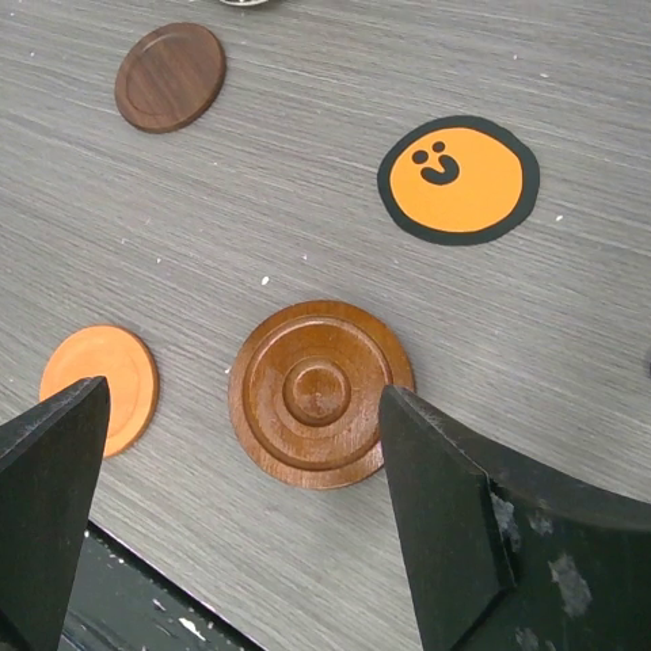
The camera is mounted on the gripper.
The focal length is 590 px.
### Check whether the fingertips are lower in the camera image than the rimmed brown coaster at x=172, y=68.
Yep

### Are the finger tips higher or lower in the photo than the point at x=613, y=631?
Higher

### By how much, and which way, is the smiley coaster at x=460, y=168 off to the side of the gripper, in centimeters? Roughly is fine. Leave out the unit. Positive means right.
13

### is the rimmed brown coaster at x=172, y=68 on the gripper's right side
Nope

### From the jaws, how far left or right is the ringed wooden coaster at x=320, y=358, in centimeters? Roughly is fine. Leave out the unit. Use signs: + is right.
4

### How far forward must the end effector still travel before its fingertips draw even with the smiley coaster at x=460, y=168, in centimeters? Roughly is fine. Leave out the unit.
21

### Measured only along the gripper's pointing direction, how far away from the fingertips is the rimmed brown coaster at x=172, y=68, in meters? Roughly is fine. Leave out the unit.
0.34

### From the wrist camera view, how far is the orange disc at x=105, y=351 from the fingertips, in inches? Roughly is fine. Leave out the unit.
10

